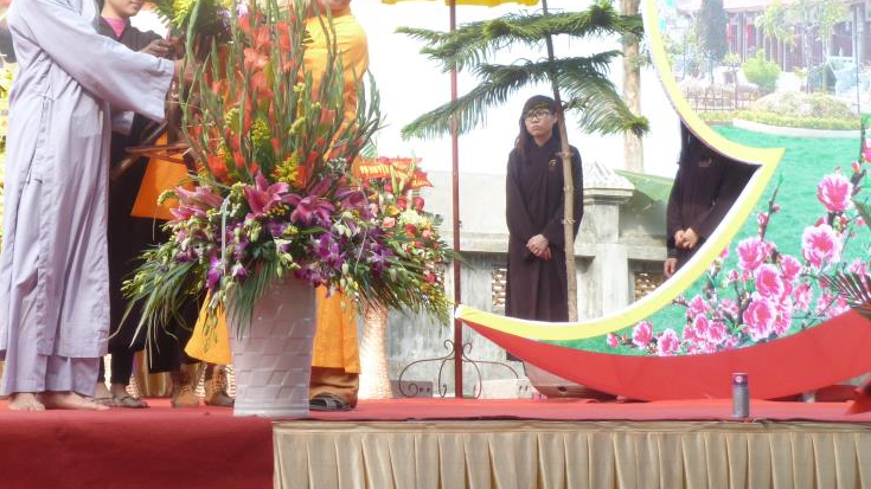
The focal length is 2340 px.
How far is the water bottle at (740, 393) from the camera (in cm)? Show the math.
Endpoints: (739, 372), (741, 420)
Real size ≈ 13.7 cm
Apparent size = √((741 − 739)² + (420 − 372)²) = 48 px
Distance from the camera = focal length × real size / apparent size = 2340 × 13.7 / 48 = 667.9 cm
